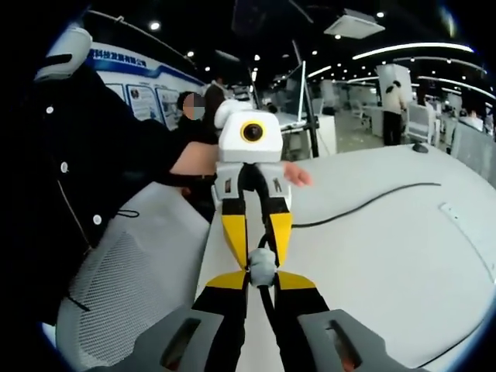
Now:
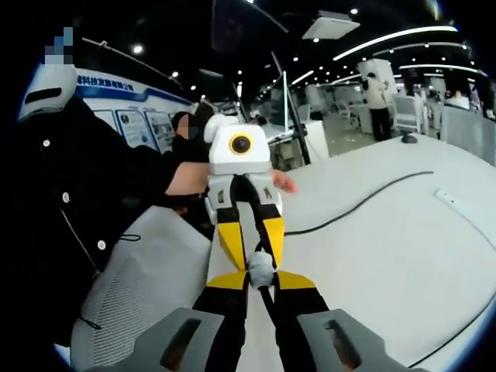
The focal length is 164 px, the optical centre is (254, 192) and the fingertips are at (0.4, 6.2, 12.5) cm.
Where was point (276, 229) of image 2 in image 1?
[283, 224]
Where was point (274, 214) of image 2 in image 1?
[282, 208]
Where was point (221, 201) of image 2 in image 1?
[227, 191]
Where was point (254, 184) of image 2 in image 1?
[264, 174]
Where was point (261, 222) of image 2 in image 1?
[268, 216]
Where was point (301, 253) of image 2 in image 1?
[305, 246]
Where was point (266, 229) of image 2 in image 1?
[272, 224]
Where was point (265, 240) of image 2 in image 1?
[270, 234]
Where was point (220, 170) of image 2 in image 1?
[229, 157]
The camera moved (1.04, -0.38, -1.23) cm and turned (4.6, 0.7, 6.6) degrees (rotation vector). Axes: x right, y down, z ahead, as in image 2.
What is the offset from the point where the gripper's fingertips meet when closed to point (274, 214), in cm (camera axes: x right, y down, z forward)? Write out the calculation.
In image 1: (282, 208)
Lens distortion: small
With the camera's turn undone = (282, 208) rotated by (-4.6, -0.7, -6.6) degrees = (283, 218)
Disparity in x = 283 - 274 = 9 px, too small to triangulate
Depth ≈ 16.6 cm
Right of the camera = (x - centre x) × depth / focal length = (274 - 254) × 16.6 / 164 = 2.0 cm
Down from the camera = (y - centre y) × depth / focal length = (214 - 192) × 16.6 / 164 = 2.2 cm
Offset = (right, down, depth) - fingertips = (2.0, 2.2, 16.6) - (0.4, 6.2, 12.5) = (1.6, -4.0, 4.1) cm
Is that point where the fingertips would close? no
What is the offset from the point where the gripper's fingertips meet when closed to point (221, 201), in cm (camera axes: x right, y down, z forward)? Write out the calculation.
In image 1: (227, 191)
Lens distortion: small
With the camera's turn undone = (227, 191) rotated by (-4.6, -0.7, -6.6) degrees = (226, 207)
Disparity in y = 207 - 201 = 6 px, too small to triangulate
Depth ≈ 17.1 cm
Right of the camera = (x - centre x) × depth / focal length = (221 - 254) × 17.1 / 164 = -3.4 cm
Down from the camera = (y - centre y) × depth / focal length = (201 - 192) × 17.1 / 164 = 0.9 cm
Offset = (right, down, depth) - fingertips = (-3.4, 0.9, 17.1) - (0.4, 6.2, 12.5) = (-3.8, -5.3, 4.6) cm
Is that point where the fingertips would close? no
